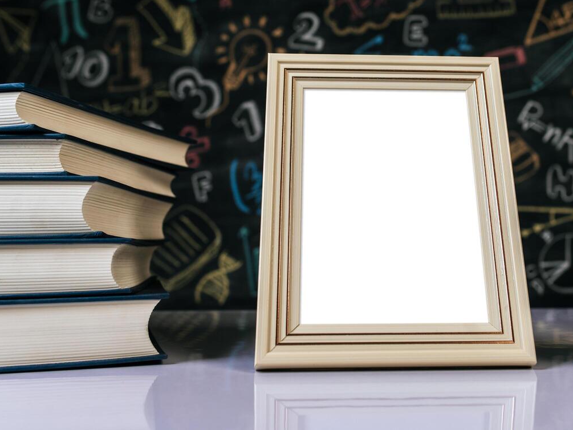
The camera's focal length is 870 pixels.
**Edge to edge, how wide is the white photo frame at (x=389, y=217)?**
~17.9 centimetres

